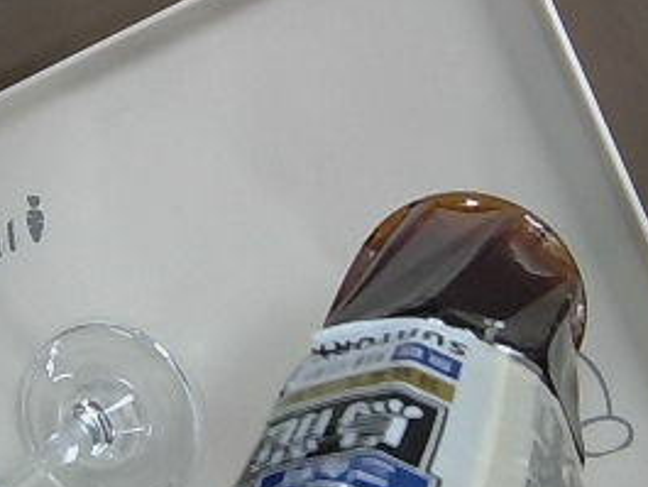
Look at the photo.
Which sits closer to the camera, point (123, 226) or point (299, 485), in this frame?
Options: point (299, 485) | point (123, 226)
point (299, 485)

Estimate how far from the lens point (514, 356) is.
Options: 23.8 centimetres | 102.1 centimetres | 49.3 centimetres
23.8 centimetres

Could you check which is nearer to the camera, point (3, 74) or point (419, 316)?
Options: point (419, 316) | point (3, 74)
point (419, 316)

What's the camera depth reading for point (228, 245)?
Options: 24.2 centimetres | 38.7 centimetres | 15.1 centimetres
38.7 centimetres

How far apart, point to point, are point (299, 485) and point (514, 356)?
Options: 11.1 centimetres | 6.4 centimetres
6.4 centimetres

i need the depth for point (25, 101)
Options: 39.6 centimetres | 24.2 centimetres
39.6 centimetres

